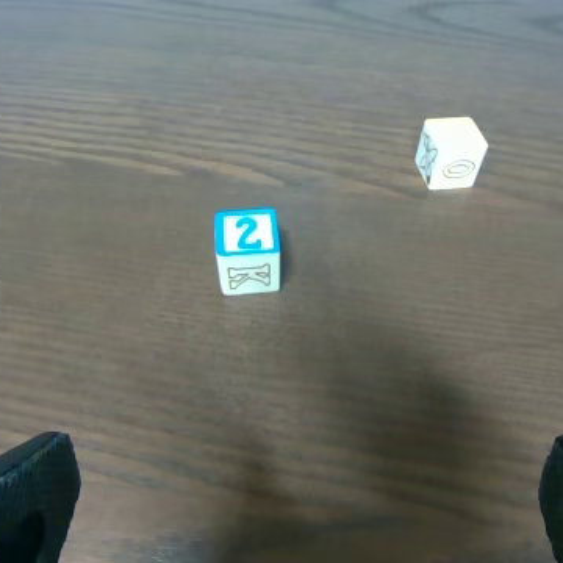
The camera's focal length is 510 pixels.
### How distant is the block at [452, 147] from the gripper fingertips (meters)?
0.239 m.

